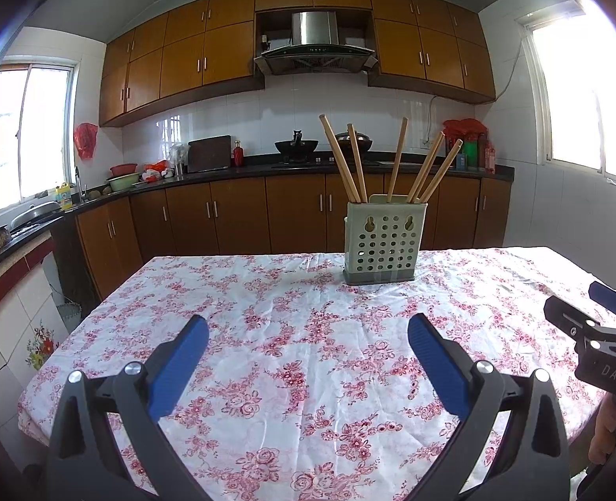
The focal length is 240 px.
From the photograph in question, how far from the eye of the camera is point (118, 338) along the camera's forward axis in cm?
25.8

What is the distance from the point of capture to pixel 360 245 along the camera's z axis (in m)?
0.380

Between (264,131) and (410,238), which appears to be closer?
(410,238)

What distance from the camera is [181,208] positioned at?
1.525 metres

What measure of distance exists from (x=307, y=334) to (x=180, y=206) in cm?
157.0

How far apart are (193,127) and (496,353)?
2.411m

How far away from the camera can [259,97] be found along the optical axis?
173.6 centimetres

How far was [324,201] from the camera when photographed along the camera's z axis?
4.934 ft

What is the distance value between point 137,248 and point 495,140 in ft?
10.466

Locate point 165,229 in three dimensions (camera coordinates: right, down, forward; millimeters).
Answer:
(-1066, -160, 1583)

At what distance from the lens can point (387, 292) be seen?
0.381 meters

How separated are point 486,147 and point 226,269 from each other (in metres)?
2.131

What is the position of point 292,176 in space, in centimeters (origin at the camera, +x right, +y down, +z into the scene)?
(-9.7, -45.6, 144.7)

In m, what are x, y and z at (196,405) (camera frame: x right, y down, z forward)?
(-0.112, 0.155, 0.187)

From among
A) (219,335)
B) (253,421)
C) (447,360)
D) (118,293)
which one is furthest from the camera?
(118,293)

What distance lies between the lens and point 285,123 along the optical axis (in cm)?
182.1

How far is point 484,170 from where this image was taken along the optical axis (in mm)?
1571

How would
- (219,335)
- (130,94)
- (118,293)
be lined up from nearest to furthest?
(219,335)
(118,293)
(130,94)

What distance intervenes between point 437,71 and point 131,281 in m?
2.173

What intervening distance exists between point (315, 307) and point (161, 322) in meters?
0.238

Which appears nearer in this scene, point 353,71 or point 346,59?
point 346,59

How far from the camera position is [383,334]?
28.5cm
